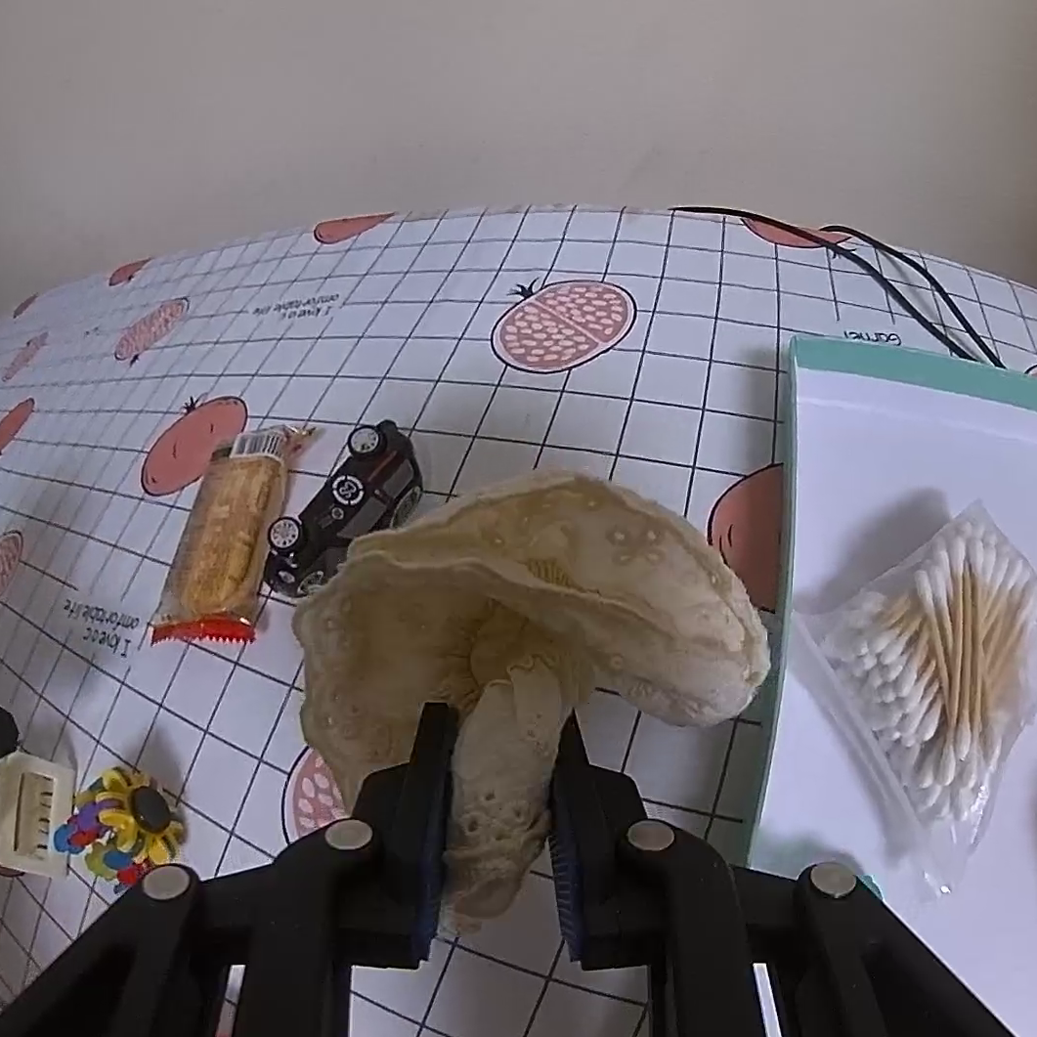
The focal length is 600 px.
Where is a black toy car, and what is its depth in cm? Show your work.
Position in the image: (373, 494)
Endpoints: (279, 591), (410, 440)
Size in the image = √((410 - 279)² + (591 - 440)²) = 200 px
Physical size ≈ 7.0 cm
Distance from the camera = focal length · physical size / size in the image = 600 · 7.0 / 200 = 21.0 cm
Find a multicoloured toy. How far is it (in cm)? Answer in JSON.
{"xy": [124, 824], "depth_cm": 15.8}
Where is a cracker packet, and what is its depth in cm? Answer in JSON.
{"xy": [211, 599], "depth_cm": 20.5}
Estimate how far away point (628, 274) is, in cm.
27.1
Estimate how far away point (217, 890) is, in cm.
6.7
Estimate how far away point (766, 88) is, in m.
0.250
